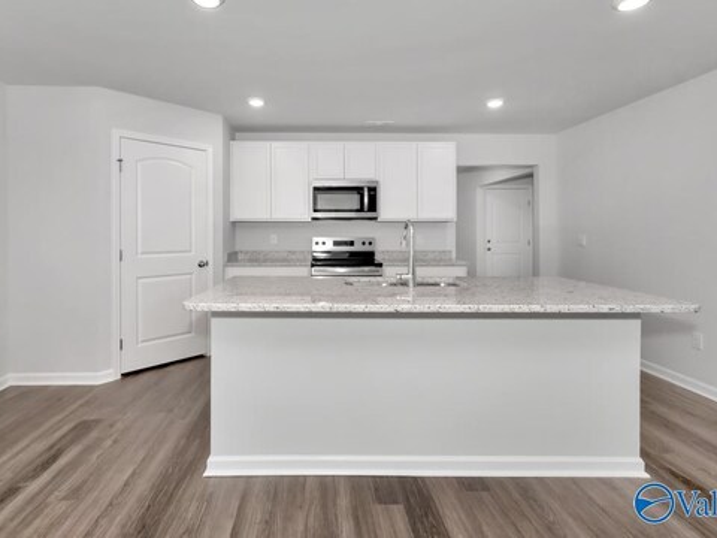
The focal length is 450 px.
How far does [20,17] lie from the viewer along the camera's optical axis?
224 centimetres

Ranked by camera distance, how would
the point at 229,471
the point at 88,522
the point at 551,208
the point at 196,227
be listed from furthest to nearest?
1. the point at 551,208
2. the point at 196,227
3. the point at 229,471
4. the point at 88,522

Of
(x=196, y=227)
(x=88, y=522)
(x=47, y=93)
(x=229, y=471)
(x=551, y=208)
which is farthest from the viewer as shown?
(x=551, y=208)

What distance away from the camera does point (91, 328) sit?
11.0 feet

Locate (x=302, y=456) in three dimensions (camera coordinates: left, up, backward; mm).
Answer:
(282, -921, -2189)

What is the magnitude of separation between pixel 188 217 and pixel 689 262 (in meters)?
4.06

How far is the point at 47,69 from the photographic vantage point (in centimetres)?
292

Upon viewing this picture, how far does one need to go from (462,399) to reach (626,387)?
79 cm

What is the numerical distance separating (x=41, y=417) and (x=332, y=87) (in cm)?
310

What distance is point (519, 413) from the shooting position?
2286mm

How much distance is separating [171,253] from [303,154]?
173 cm

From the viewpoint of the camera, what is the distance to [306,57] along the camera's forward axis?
9.58ft

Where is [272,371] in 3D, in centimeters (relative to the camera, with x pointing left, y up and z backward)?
(43, -50, -217)

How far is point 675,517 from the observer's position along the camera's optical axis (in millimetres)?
2000

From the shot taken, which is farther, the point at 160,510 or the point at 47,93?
the point at 47,93

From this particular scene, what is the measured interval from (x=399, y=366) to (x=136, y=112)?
300 centimetres

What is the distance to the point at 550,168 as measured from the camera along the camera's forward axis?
5.31 meters

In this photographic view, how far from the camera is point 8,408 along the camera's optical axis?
2.80 m

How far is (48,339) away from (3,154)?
147cm

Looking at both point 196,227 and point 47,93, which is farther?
point 196,227

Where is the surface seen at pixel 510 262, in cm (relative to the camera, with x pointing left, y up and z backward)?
(-230, 10, -722)

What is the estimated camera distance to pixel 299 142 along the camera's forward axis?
15.3ft

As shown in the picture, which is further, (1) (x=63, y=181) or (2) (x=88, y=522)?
(1) (x=63, y=181)
